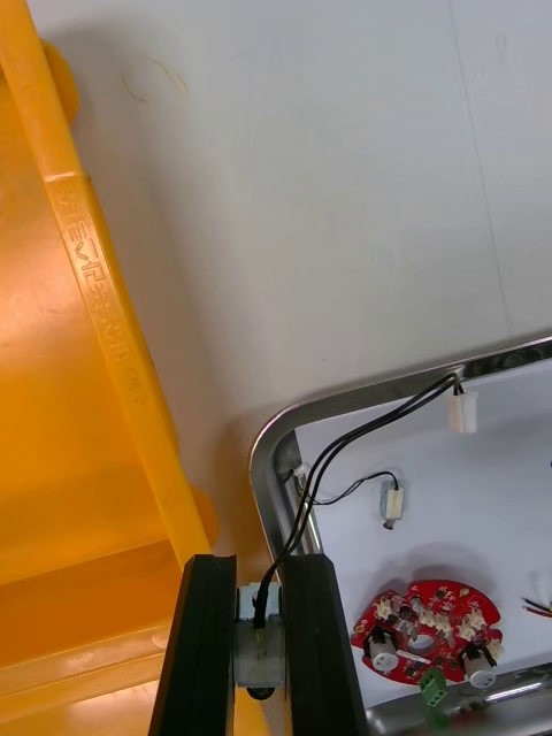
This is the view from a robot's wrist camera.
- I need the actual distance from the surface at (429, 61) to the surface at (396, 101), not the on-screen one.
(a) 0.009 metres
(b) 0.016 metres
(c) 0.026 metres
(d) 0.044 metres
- (c)
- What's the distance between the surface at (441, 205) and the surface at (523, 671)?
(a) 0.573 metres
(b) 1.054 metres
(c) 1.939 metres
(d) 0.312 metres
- (d)
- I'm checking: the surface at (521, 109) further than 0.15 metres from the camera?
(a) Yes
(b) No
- (a)
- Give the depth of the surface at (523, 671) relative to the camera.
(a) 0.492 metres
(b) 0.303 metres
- (b)
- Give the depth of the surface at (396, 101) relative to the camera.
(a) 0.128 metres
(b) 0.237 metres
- (b)
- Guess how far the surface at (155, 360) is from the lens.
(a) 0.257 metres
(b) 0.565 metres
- (a)
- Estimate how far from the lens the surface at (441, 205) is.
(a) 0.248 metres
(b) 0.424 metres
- (a)
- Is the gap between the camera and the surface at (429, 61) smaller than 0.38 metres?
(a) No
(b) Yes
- (b)
